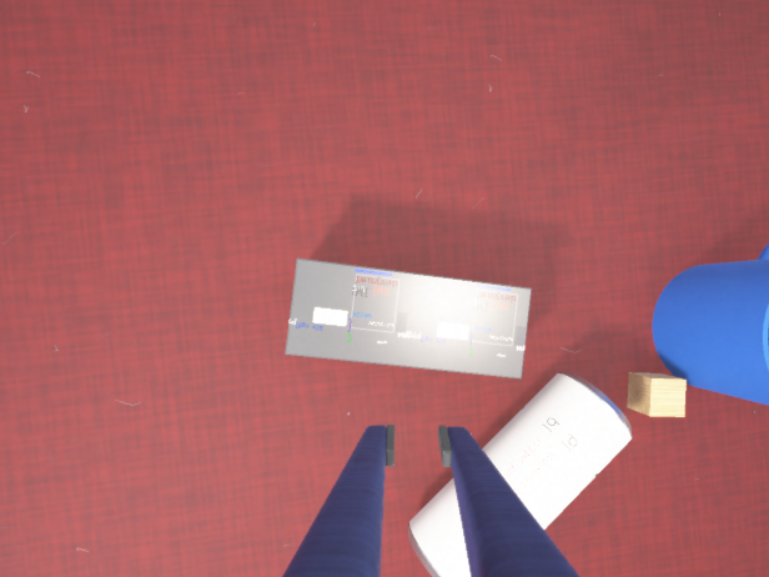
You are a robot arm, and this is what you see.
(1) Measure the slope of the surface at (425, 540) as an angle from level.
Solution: 58°.
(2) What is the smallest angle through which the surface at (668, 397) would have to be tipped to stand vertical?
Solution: 90°.
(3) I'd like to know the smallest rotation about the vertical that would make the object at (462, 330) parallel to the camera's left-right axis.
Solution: 7°.
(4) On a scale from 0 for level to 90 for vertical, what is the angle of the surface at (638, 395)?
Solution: 90°.
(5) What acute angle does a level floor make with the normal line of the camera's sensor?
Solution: 84°.
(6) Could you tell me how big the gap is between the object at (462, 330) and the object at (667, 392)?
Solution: 9.5 cm.
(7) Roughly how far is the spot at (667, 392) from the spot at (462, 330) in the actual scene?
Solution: 14.6 cm.
